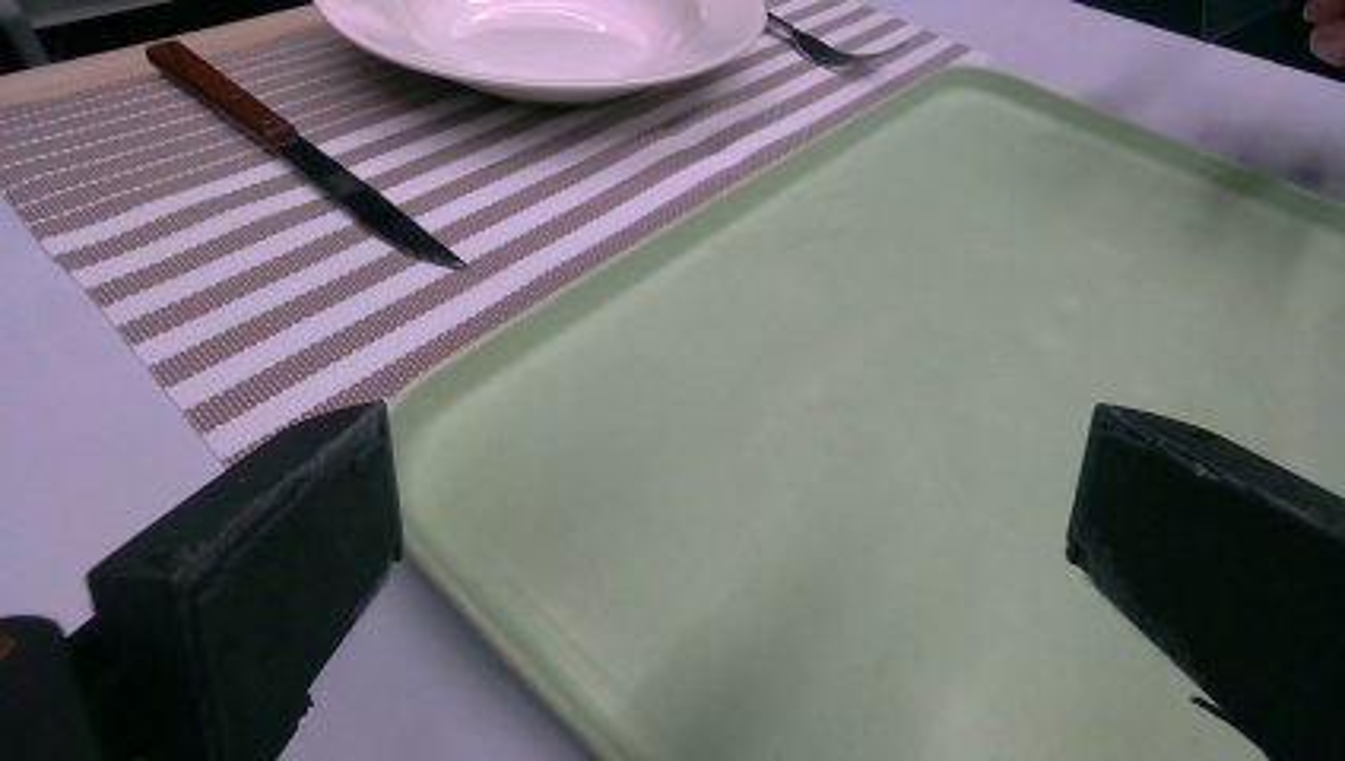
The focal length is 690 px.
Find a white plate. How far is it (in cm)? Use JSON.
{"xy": [547, 39], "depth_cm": 35.5}
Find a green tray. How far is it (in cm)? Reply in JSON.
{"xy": [886, 413], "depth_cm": 21.4}
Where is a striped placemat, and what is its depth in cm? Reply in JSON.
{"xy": [204, 299], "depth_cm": 22.2}
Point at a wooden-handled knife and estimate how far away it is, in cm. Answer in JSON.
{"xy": [299, 150], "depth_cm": 27.4}
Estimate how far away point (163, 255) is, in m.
0.232
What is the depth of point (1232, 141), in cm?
35.8
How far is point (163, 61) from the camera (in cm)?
30.2
